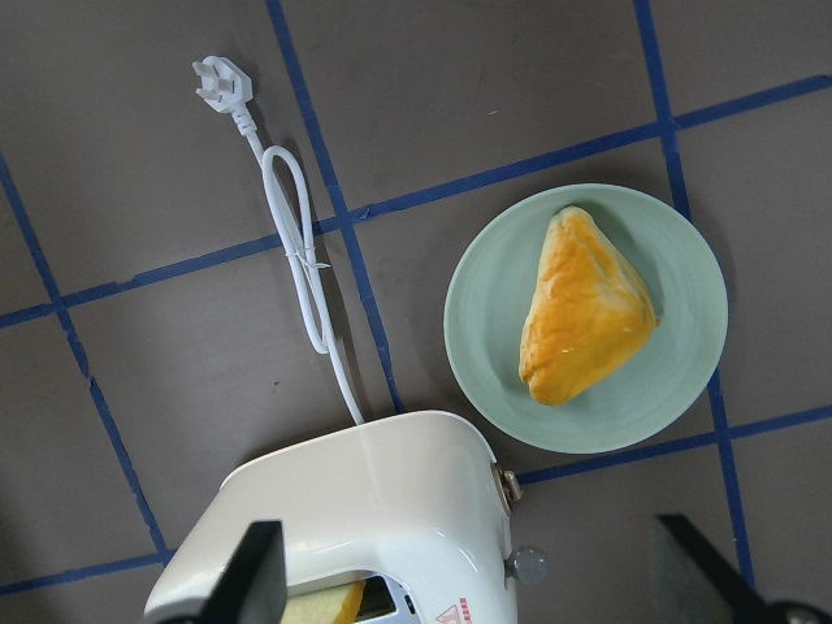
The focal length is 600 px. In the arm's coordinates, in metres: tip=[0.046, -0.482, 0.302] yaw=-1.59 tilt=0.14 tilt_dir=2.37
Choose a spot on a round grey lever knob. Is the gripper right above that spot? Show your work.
Round grey lever knob: pixel (527, 564)
Going straight down, the gripper lands at: (474, 312)
Gap right in the image: about 0.032 m
Gap up in the image: about -0.128 m
Image right, in the arm's axes = (cos(yaw), sin(yaw)) = (cos(-1.59), sin(-1.59)) = (-0.019, -1.000)
Image up, in the arm's axes = (-sin(yaw), cos(yaw)) = (1.000, -0.019)
Move = gap right * image right + gap up * image up = 0.032 * (-0.019, -1.000) + (-0.128) * (1.000, -0.019) = (-0.129, -0.030) m
Goal = tip + move = (0.046, -0.482) + (-0.129, -0.030) = (-0.083, -0.512) m
Distance to move = sqrt((-0.129)^2 + (-0.030)^2) = 0.132 m
Lined up (within 0.02 m)? 0.132 >= 0.02, so no
